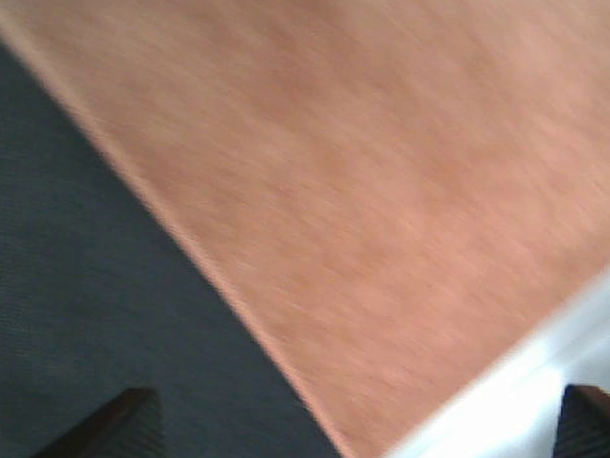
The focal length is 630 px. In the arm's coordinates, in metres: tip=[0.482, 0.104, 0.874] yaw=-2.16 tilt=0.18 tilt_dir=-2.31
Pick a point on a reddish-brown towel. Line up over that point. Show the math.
Reddish-brown towel: at (375, 99)
Where the gripper would land: (290, 210)
Gap right in the image ≈ 0.032 m
Gap up in the image ≈ 0.042 m
Image right, in the arm's axes = (cos(yaw), sin(yaw)) = (cos(-2.16), sin(-2.16)) = (-0.556, -0.831)
Image up, in the arm's axes = (-sin(yaw), cos(yaw)) = (0.831, -0.556)
Move = gap right × image right + gap up × image up = 0.032 × (-0.556, -0.831) + 0.042 × (0.831, -0.556) = (0.017, -0.050) m
New position = tip + move = (0.482, 0.104) + (0.017, -0.050) = (0.499, 0.054) m
Distance to move = √(0.017² + (-0.050)²) = 0.053 m
Lined up to begin with (within 0.02 m)? 0.053 ≥ 0.02, so no
